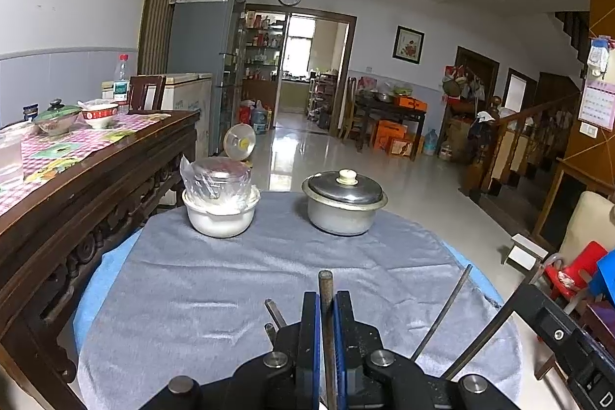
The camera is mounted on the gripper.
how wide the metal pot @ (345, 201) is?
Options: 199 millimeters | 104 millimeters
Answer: 199 millimeters
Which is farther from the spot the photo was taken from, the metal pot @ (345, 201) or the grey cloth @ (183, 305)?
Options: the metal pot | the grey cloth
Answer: the metal pot
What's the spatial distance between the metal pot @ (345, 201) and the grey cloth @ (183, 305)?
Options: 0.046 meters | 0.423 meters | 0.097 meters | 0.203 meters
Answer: 0.423 meters
